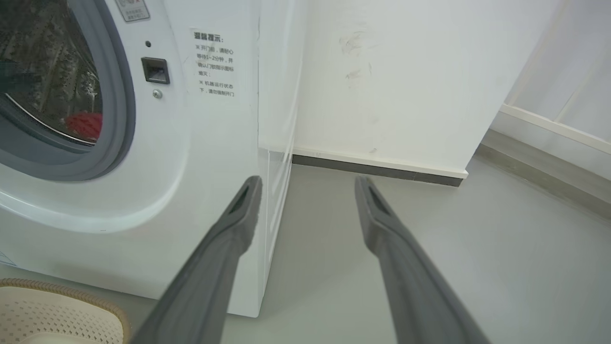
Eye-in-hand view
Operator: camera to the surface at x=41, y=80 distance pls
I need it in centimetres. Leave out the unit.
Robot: 40.6
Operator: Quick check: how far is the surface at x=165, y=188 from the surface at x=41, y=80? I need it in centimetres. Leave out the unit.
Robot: 37.7
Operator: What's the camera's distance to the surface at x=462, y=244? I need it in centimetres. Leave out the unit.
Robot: 71.5
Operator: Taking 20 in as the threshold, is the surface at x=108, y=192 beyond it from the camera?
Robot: nope
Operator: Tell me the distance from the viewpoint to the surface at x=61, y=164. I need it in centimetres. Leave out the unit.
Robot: 30.2
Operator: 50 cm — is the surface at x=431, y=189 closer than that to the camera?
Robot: nope
